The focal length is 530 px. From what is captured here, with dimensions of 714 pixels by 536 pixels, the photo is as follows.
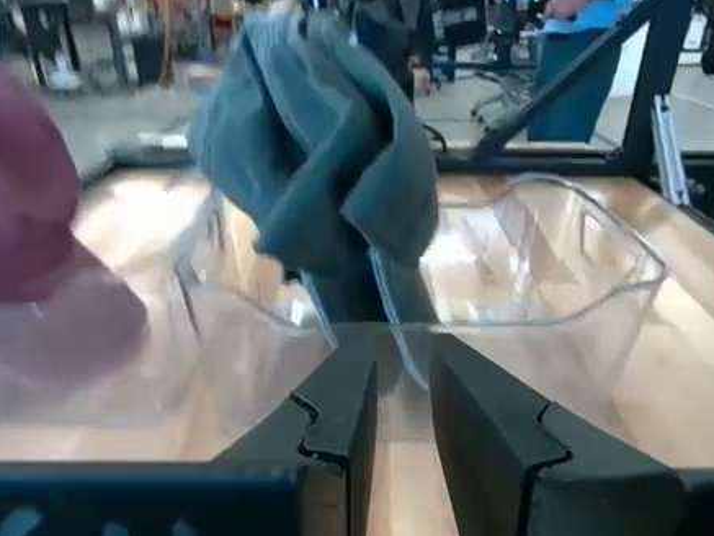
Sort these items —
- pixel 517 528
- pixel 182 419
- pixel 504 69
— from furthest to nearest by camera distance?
pixel 504 69
pixel 182 419
pixel 517 528

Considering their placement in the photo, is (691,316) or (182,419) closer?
(182,419)

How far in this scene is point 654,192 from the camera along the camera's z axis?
2.273ft

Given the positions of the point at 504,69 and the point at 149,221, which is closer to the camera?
the point at 149,221

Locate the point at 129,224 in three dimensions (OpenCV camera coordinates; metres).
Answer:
(-0.241, -0.046, 0.564)

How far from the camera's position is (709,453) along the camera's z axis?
0.288 metres

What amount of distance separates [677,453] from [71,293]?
0.380 m

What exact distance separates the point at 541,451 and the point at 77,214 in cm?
38.2

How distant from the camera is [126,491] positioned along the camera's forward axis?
3.5 cm

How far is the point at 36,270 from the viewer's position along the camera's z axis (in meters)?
0.325

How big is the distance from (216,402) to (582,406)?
225mm

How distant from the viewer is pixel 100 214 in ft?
1.945

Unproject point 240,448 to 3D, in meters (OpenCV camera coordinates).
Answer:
(-0.013, 0.021, 0.061)

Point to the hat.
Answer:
(322,164)

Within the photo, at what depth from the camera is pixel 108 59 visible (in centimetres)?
434.5

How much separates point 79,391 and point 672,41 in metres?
0.765

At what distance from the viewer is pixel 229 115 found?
1.009 feet

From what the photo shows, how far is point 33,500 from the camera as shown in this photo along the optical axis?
1.37 inches
